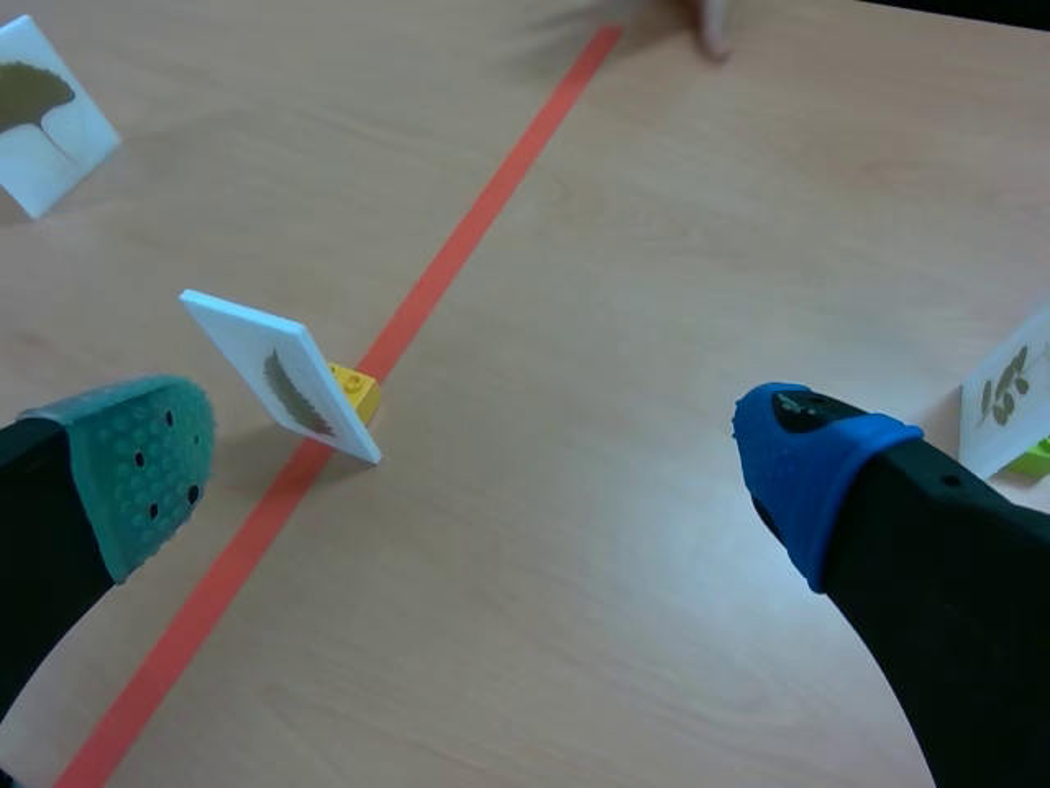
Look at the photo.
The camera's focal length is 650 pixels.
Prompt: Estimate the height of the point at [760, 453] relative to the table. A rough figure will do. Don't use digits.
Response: Nine inches

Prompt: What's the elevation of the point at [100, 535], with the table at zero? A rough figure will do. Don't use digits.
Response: Nine inches

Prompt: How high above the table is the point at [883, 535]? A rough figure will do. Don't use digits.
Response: Nine inches

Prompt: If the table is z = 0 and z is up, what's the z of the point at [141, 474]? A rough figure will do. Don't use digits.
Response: Nine inches

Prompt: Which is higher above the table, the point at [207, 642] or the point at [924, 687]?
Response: The point at [924, 687]

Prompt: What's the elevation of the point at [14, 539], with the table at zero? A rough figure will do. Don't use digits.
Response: Ten inches

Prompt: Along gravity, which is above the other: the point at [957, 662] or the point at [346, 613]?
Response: The point at [957, 662]

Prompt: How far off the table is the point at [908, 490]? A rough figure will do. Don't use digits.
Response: Ten inches

